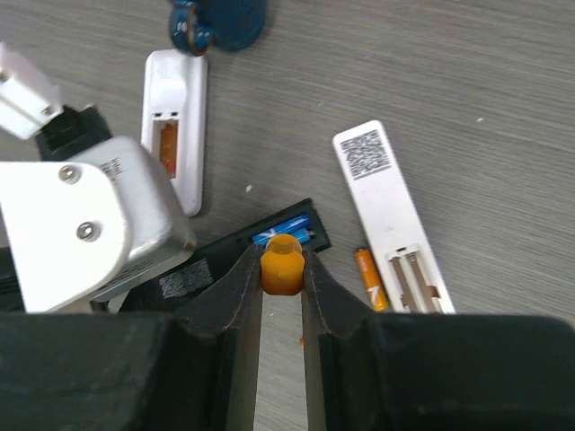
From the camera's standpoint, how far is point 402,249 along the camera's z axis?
229 millimetres

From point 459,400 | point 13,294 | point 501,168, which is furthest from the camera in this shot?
point 501,168

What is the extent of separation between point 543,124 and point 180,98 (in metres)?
0.258

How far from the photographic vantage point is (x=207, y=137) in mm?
281

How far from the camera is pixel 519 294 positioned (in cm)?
23.1

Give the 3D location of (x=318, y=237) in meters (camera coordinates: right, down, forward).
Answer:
(0.021, 0.016, 0.246)

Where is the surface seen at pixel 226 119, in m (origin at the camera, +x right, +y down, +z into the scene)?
(-0.049, -0.076, 0.279)

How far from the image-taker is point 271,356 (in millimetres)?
259

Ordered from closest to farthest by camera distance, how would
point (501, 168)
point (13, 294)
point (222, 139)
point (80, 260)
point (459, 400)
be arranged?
point (459, 400), point (80, 260), point (13, 294), point (501, 168), point (222, 139)

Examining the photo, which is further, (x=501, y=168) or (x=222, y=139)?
(x=222, y=139)

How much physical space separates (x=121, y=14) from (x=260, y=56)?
135mm

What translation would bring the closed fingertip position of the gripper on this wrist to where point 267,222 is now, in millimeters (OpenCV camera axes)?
(-13, -13, 108)

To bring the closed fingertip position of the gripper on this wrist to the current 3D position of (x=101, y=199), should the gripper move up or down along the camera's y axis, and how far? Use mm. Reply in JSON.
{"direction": "up", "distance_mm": 22}

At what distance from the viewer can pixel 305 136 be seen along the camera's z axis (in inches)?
10.47

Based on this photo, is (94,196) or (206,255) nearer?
(94,196)

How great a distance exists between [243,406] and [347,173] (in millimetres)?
180

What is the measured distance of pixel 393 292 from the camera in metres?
0.231

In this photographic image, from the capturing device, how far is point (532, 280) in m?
0.231

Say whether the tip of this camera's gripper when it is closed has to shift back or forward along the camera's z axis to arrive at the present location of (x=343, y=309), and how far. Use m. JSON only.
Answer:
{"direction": "back", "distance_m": 0.065}

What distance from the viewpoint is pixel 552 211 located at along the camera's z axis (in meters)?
0.231

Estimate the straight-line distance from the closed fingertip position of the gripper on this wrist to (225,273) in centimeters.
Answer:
11.6

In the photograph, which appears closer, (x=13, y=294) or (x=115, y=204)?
(x=115, y=204)

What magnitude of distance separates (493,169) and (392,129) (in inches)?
2.91

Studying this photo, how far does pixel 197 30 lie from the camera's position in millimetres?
237

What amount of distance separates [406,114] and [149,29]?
0.741ft

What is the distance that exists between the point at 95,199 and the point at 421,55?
245mm

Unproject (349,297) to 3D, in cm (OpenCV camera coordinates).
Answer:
(1.6, 2.2, 9.3)
